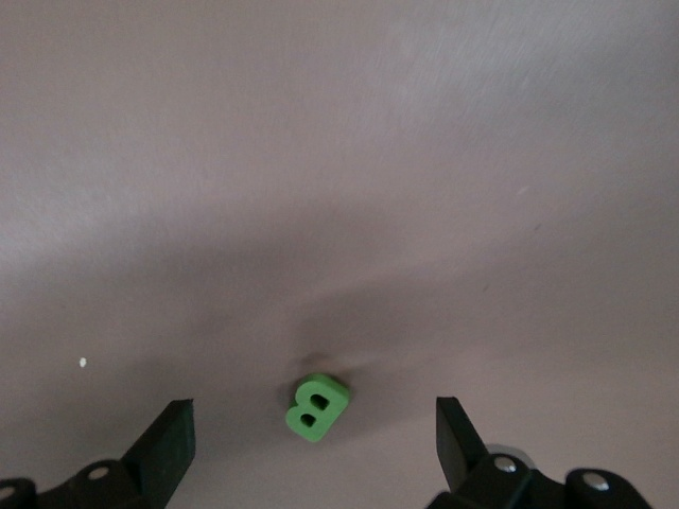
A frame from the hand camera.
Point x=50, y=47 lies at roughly 17 centimetres from the camera.
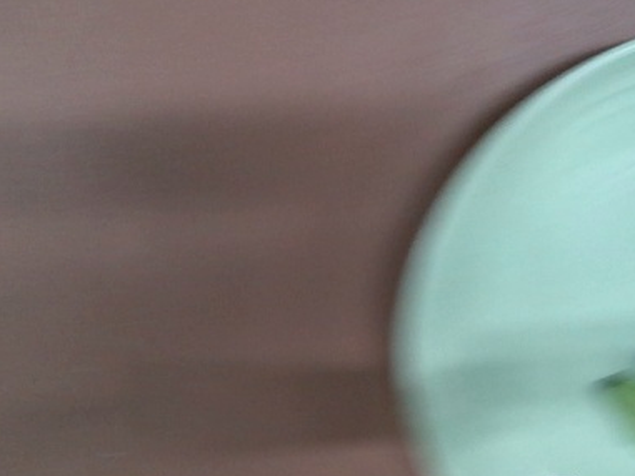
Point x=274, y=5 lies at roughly 20 centimetres from the camera.
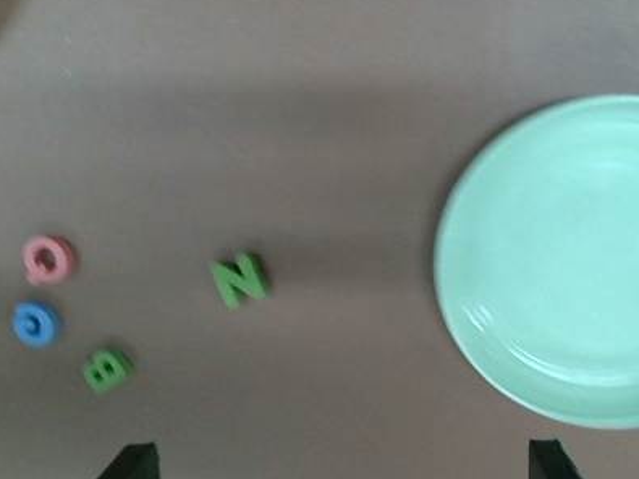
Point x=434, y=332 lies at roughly 40 centimetres from the camera.
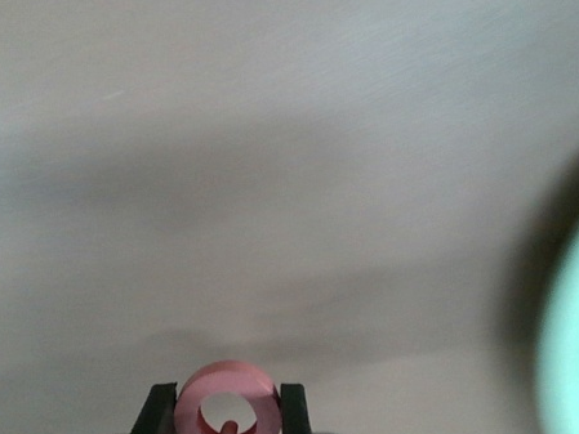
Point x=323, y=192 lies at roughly 19 centimetres from the camera.
